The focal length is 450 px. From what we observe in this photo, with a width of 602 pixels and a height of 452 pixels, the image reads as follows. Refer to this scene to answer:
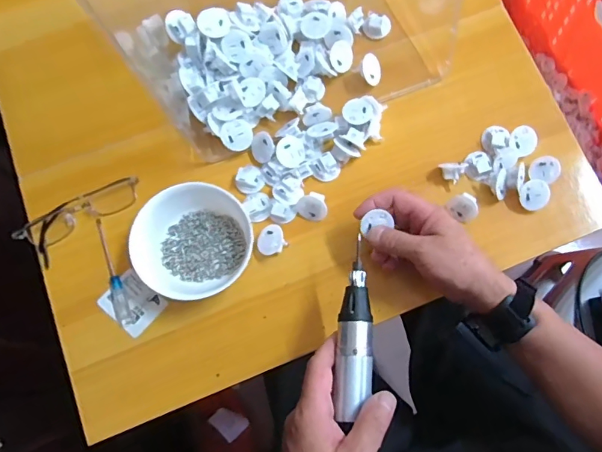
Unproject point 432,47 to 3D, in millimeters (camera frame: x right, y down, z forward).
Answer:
(152, -204, 512)

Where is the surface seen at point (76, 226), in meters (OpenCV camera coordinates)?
(-0.233, 0.002, 0.538)

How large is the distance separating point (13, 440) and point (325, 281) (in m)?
0.349

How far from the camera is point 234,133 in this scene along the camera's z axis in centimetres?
51.2

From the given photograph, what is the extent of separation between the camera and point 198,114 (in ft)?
1.701

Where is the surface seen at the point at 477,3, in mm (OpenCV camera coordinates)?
(220, -277, 547)

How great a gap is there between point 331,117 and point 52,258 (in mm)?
329

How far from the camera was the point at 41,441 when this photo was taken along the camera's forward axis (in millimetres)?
532

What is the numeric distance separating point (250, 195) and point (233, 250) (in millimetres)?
64

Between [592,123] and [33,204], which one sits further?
[592,123]

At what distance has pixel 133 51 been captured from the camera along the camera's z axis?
1.730 ft

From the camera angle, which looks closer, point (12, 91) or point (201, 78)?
point (201, 78)

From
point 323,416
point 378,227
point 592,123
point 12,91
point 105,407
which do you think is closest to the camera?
point 323,416

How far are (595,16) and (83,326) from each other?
962mm

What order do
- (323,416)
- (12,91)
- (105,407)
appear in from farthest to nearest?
(12,91), (105,407), (323,416)

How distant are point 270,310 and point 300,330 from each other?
0.037 m

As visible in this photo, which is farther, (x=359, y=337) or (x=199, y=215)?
(x=199, y=215)

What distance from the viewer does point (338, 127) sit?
1.656 ft

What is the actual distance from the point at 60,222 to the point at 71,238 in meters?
0.020

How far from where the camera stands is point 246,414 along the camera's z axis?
84.0 cm

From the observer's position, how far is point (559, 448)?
0.447 meters

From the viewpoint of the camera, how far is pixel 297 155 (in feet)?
1.663

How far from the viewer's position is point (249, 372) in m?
0.468
